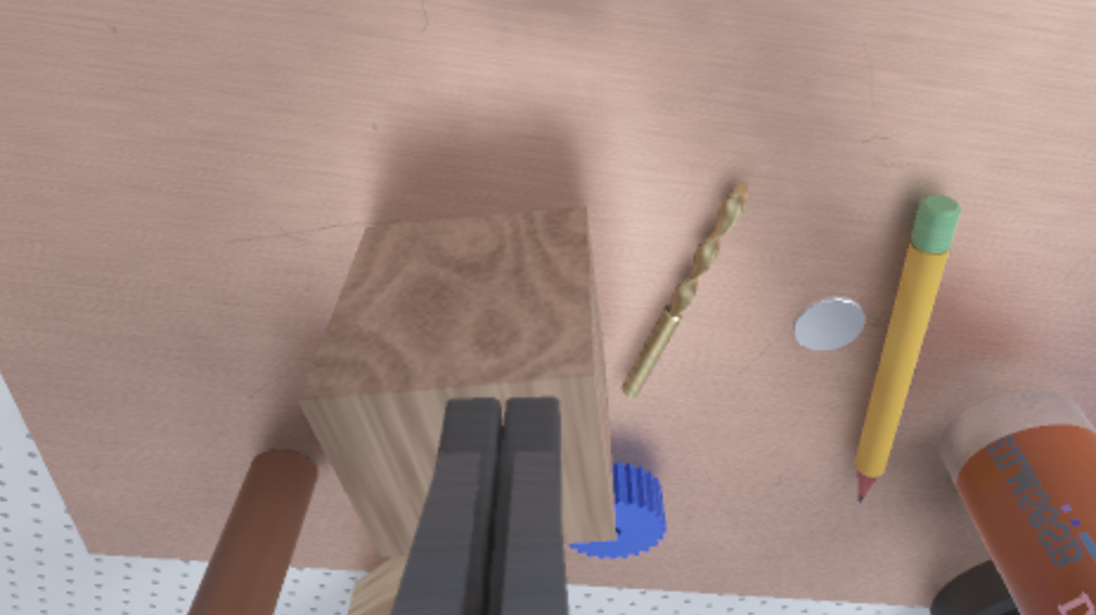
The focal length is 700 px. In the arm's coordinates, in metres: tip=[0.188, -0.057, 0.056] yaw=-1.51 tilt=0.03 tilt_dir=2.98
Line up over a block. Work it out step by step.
Block: pixel (462, 339)
Going straight down, the gripper lands at: (530, 153)
Error right in the image ≈ -0.014 m
Error up in the image ≈ -0.019 m
Image right, in the arm's axes = (cos(yaw), sin(yaw)) = (cos(-1.51), sin(-1.51)) = (0.061, -0.998)
Image up, in the arm's axes = (-sin(yaw), cos(yaw)) = (0.998, 0.061)
Move = error right × image right + error up × image up = -0.014 × (0.061, -0.998) + (-0.019) × (0.998, 0.061) = (-0.020, 0.013) m
New position = tip + move = (0.188, -0.057) + (-0.020, 0.013) = (0.168, -0.044) m
Distance to move = √((-0.020)² + 0.013²) = 0.024 m
Lined up to begin with (within 0.02 m)? 0.024 ≥ 0.02, so no
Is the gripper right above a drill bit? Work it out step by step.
Drill bit: pixel (685, 294)
Going straight down, the gripper lands at: (530, 153)
Error right in the image ≈ 0.044 m
Error up in the image ≈ -0.046 m
Image right, in the arm's axes = (cos(yaw), sin(yaw)) = (cos(-1.51), sin(-1.51)) = (0.061, -0.998)
Image up, in the arm's axes = (-sin(yaw), cos(yaw)) = (0.998, 0.061)
Move = error right × image right + error up × image up = 0.044 × (0.061, -0.998) + (-0.046) × (0.998, 0.061) = (-0.043, -0.047) m
New position = tip + move = (0.188, -0.057) + (-0.043, -0.047) = (0.145, -0.104) m
Distance to move = √((-0.043)² + (-0.047)²) = 0.064 m
Lined up (within 0.02 m)? 0.064 ≥ 0.02, so no
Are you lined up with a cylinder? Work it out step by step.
Cylinder: pixel (235, 604)
Going straight down, the gripper lands at: (530, 153)
Error right in the image ≈ -0.092 m
Error up in the image ≈ -0.121 m
Image right, in the arm's axes = (cos(yaw), sin(yaw)) = (cos(-1.51), sin(-1.51)) = (0.061, -0.998)
Image up, in the arm's axes = (-sin(yaw), cos(yaw)) = (0.998, 0.061)
Move = error right × image right + error up × image up = -0.092 × (0.061, -0.998) + (-0.121) × (0.998, 0.061) = (-0.126, 0.084) m
New position = tip + move = (0.188, -0.057) + (-0.126, 0.084) = (0.062, 0.027) m
Distance to move = √((-0.126)² + 0.084²) = 0.151 m
Lined up (within 0.02 m)? 0.151 ≥ 0.02, so no
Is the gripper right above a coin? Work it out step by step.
Coin: pixel (829, 322)
Going straight down, the gripper lands at: (530, 153)
Error right in the image ≈ 0.091 m
Error up in the image ≈ -0.060 m
Image right, in the arm's axes = (cos(yaw), sin(yaw)) = (cos(-1.51), sin(-1.51)) = (0.061, -0.998)
Image up, in the arm's axes = (-sin(yaw), cos(yaw)) = (0.998, 0.061)
Move = error right × image right + error up × image up = 0.091 × (0.061, -0.998) + (-0.060) × (0.998, 0.061) = (-0.054, -0.094) m
New position = tip + move = (0.188, -0.057) + (-0.054, -0.094) = (0.134, -0.151) m
Distance to move = √((-0.054)² + (-0.094)²) = 0.108 m
Lined up (within 0.02 m)? 0.108 ≥ 0.02, so no
